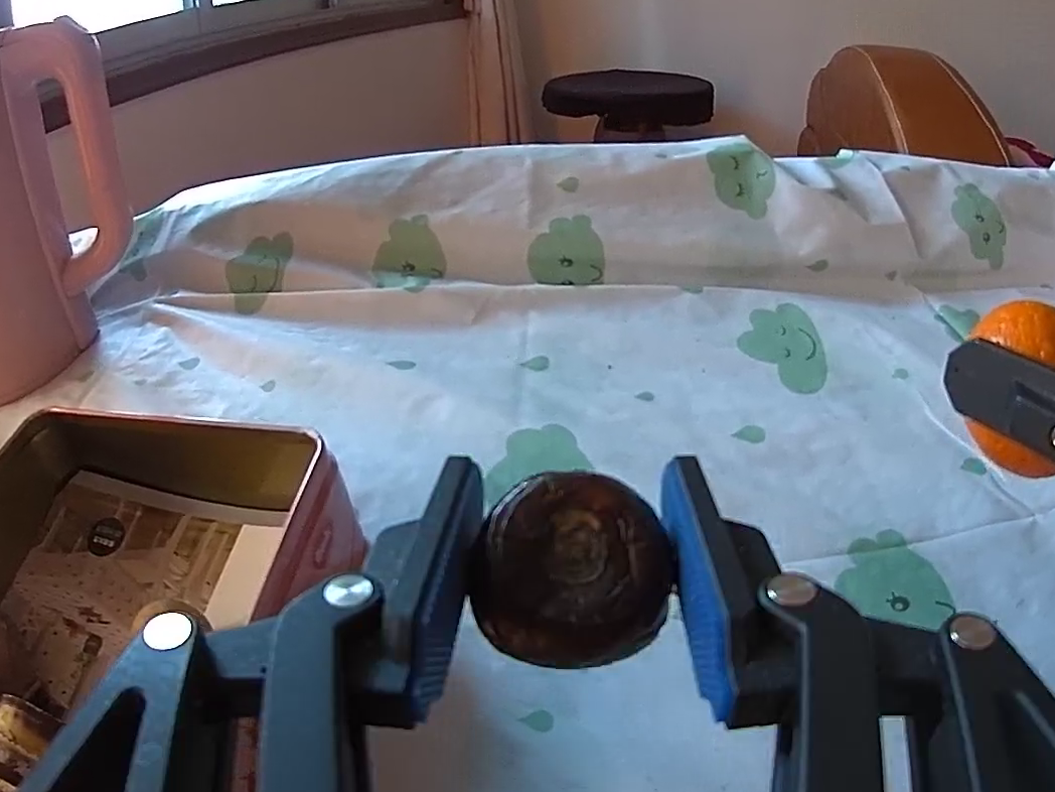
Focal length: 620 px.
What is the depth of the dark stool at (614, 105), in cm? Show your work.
Actual size ≈ 56.9 cm
Edges: (544, 105), (713, 105)
Size in the image = 713 - 544 = 169 px
Distance = focal length * actual size / size in the image = 620 * 56.9 / 169 = 208.7 cm
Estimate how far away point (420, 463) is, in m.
0.23
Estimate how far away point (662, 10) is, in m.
2.21
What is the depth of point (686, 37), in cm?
223.9
